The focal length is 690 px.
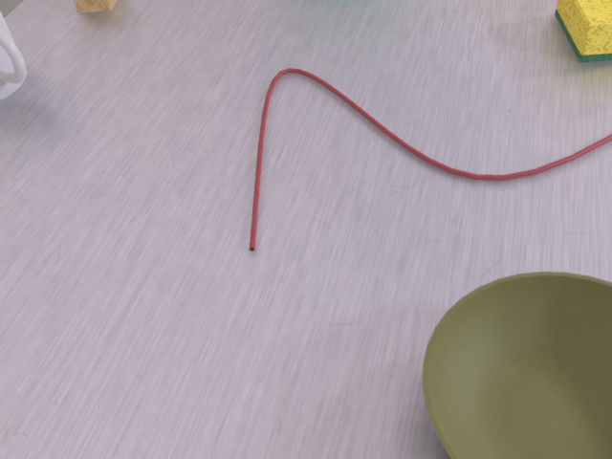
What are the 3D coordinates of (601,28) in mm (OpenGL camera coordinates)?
(249, 169, -581)

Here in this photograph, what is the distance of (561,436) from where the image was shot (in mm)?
367

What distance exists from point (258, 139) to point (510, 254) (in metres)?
0.226

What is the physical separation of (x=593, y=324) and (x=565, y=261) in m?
0.064

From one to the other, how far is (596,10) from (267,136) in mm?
301

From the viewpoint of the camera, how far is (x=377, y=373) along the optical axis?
408mm

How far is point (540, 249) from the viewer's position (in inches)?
18.24

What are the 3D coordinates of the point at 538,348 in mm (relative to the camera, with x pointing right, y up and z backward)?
(136, -70, -404)

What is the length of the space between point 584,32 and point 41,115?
0.481 metres

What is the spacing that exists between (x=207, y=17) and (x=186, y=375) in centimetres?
43.1

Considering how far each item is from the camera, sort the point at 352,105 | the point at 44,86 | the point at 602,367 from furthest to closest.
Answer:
the point at 44,86, the point at 352,105, the point at 602,367

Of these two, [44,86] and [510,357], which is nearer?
[510,357]

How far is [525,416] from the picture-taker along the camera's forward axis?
377 millimetres

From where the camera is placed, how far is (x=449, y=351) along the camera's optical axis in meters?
0.389

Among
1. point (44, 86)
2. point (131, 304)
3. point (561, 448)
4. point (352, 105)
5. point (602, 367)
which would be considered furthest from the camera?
point (44, 86)

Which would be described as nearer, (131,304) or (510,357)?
(510,357)

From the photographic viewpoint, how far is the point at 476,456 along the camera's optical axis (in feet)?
1.163

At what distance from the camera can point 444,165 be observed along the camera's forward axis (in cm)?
52.3

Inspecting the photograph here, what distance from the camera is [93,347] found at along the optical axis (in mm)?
440

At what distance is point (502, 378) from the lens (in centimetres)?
39.4

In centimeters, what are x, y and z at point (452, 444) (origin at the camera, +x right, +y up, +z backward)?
(7.4, -10.8, -34.8)

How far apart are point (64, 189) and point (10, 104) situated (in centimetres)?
14.8
